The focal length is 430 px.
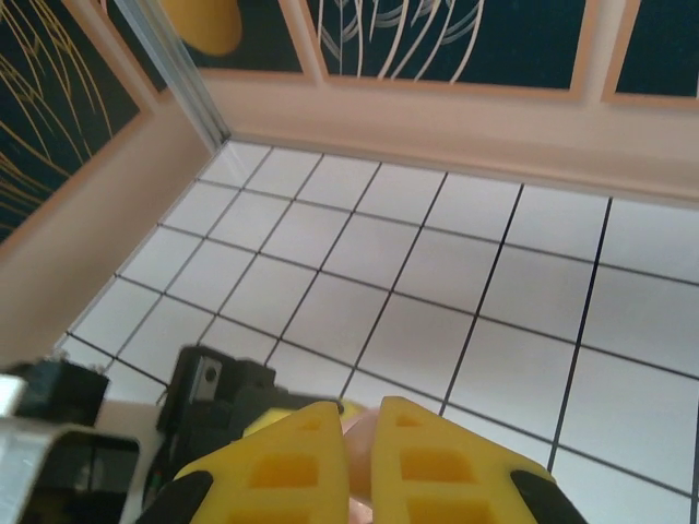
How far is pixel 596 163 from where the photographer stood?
0.514 m

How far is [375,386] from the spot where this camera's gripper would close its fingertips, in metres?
0.361

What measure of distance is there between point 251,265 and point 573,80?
436 mm

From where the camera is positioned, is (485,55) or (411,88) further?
(411,88)

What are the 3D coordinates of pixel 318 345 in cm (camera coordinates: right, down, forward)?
(-3.5, 8.9, 48.6)

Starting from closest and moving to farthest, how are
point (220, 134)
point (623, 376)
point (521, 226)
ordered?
point (623, 376) → point (521, 226) → point (220, 134)

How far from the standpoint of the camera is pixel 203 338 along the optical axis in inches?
20.84

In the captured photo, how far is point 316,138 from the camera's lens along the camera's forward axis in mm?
710

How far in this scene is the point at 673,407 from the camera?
14.46 inches

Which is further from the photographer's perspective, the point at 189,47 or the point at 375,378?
the point at 189,47

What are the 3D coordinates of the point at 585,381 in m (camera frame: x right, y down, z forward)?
(0.219, 0.107, 0.397)

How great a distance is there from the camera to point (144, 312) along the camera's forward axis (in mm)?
578

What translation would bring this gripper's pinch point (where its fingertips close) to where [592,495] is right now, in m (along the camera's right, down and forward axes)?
(0.195, 0.151, 0.253)

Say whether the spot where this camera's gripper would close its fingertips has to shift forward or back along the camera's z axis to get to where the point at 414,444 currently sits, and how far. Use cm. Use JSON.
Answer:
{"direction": "back", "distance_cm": 2.2}

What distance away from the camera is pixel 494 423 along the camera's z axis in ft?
1.297

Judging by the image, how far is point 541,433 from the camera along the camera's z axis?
1.249ft

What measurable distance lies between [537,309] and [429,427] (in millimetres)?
413

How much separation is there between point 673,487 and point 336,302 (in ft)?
1.141

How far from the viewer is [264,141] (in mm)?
740

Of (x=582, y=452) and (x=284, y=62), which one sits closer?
(x=582, y=452)

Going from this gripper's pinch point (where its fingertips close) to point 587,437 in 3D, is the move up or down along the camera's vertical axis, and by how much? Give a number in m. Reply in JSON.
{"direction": "down", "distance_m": 0.114}

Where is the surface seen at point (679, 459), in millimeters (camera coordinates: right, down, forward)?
(268, 156, 346)

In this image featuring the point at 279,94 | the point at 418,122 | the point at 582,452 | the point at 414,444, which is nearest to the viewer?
the point at 414,444

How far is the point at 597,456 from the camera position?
36.0 cm

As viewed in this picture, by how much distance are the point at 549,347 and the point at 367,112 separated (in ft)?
1.304

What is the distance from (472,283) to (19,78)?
607 millimetres

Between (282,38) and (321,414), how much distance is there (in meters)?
0.609
